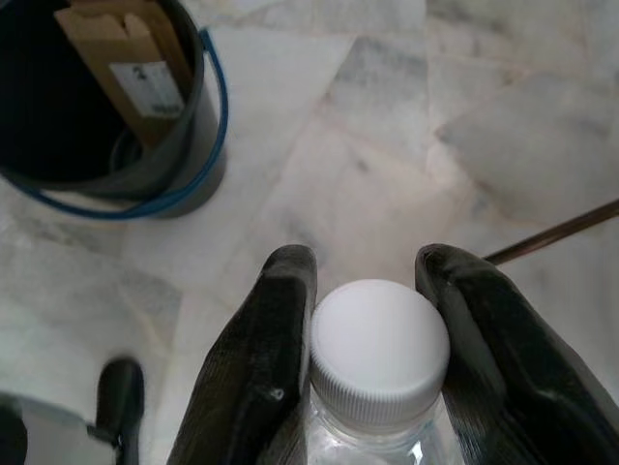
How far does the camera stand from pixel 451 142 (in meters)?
0.749

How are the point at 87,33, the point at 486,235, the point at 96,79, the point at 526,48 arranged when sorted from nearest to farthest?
the point at 87,33
the point at 96,79
the point at 486,235
the point at 526,48

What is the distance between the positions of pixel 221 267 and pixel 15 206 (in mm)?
395

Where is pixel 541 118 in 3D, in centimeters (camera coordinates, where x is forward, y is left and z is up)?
(80.4, -48.6, 22.7)

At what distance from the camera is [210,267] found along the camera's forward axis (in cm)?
69.4

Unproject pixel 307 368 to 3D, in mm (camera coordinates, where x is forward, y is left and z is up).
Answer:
(62, 0, -22)

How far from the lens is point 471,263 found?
0.257ft

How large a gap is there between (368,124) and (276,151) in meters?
0.184

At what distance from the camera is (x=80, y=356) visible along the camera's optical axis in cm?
66.5

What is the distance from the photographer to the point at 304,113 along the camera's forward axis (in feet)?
2.452

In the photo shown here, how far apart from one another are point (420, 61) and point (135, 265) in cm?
66.9

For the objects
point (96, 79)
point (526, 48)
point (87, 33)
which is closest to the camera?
point (87, 33)

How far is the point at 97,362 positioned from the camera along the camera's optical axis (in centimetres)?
66.4

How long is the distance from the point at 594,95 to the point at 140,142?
0.938 m

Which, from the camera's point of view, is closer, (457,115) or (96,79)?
(96,79)

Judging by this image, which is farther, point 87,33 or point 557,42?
point 557,42

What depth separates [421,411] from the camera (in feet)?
0.237

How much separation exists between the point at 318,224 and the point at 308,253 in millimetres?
620

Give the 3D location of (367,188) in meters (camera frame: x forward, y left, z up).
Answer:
(0.724, -0.110, 0.073)

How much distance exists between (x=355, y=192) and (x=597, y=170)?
527 millimetres

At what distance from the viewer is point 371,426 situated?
71 mm

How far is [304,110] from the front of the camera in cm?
74.8

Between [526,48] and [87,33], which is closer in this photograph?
[87,33]
